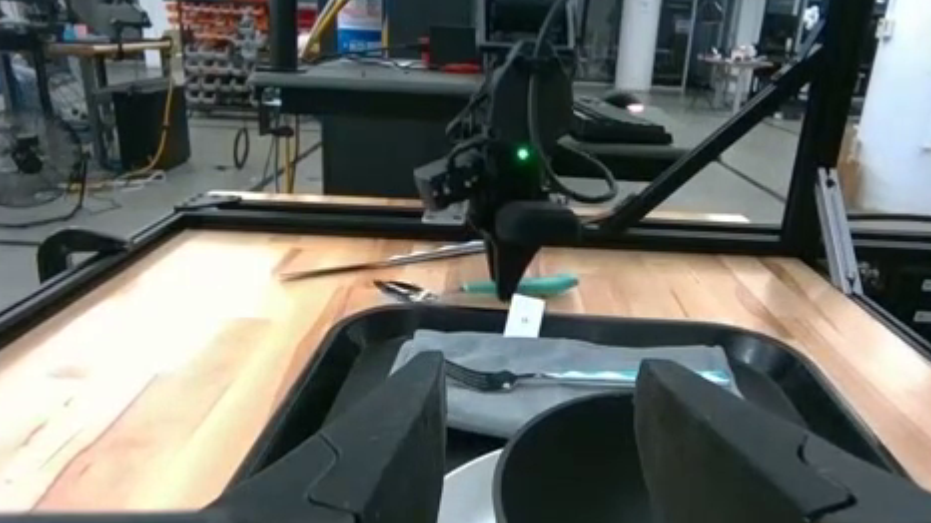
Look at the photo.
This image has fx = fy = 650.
Query: As viewed from the wrist camera, by how much is the grey napkin at <484, 412> above or below the gripper's line?
[A] 0.174m up [B] 0.174m down
Result: [B] 0.174m down
Query: wrist camera: gripper needs up or down to point at the black tray at <782, 382>?
[A] up [B] down
Result: [B] down
Query: How much more must the gripper move forward for its fingers to be level with the black tray at <782, 382>?
[A] 0.513m [B] 0.336m
Result: [B] 0.336m
